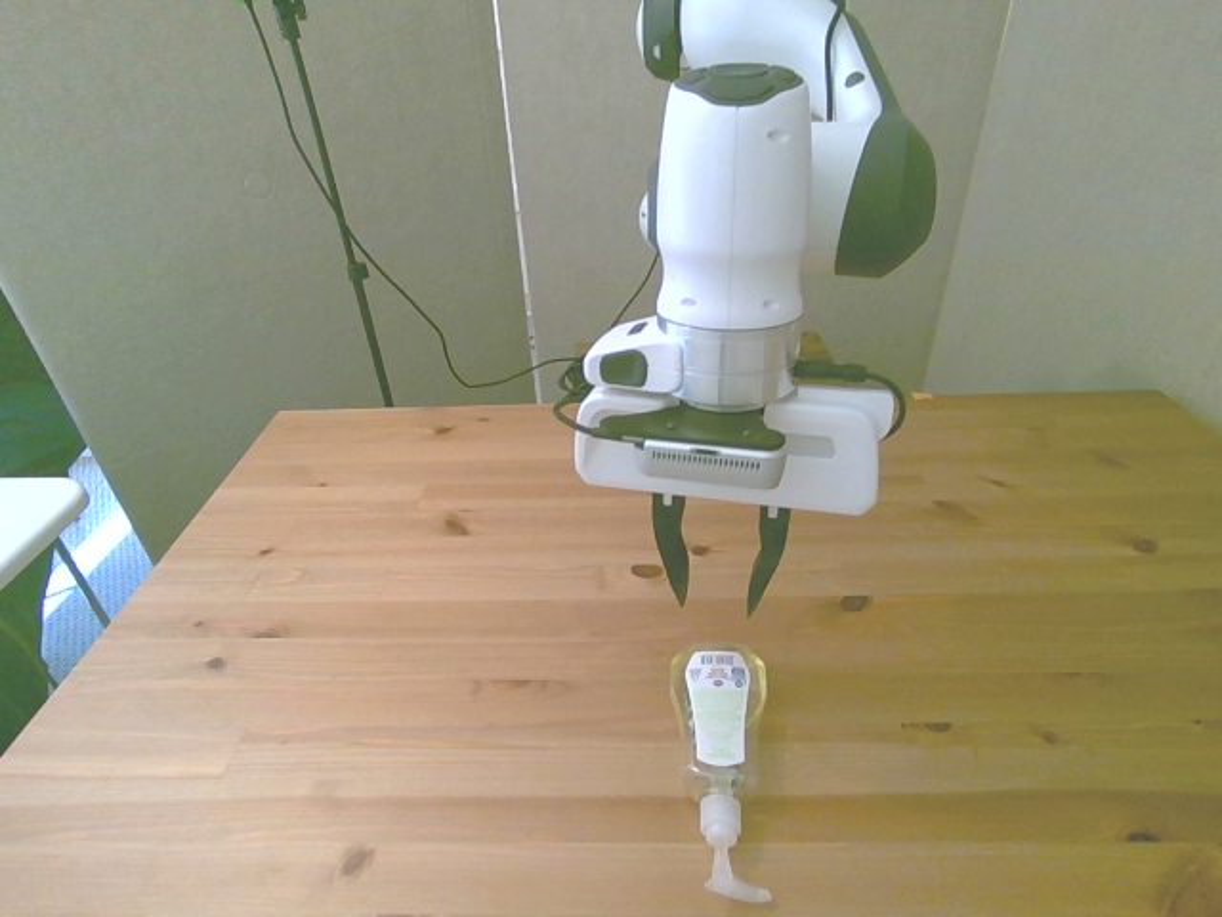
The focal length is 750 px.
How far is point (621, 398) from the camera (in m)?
0.47
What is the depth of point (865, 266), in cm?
48.1
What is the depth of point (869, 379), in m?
0.44
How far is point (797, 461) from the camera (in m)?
0.47
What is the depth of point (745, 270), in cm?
40.5
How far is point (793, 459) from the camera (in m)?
0.47
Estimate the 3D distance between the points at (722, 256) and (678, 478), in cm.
15.4
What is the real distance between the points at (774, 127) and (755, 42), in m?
0.26
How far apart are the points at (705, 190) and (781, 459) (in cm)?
17.1
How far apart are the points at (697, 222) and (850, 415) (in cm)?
14.5
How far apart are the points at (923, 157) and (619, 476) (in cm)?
27.2
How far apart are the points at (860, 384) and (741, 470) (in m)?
0.09
